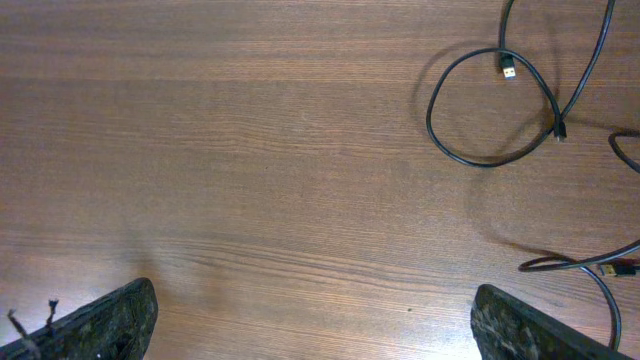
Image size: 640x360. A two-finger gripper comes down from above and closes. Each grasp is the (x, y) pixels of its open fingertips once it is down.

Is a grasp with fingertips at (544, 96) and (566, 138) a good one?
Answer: No

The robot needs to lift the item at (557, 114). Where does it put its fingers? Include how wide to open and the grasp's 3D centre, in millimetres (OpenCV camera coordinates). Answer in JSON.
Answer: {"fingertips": [[541, 116], [570, 113]], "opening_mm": 34, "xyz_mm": [302, -82, 407]}

